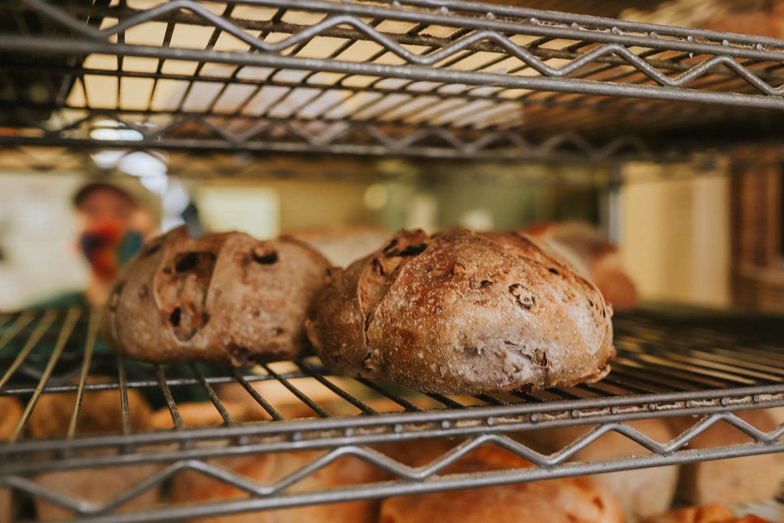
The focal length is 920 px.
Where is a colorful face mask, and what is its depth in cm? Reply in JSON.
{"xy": [109, 248], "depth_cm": 204.9}
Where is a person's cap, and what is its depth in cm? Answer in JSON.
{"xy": [123, 188], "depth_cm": 212.7}
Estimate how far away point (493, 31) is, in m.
0.976
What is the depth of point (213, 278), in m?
1.123
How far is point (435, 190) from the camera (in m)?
2.394
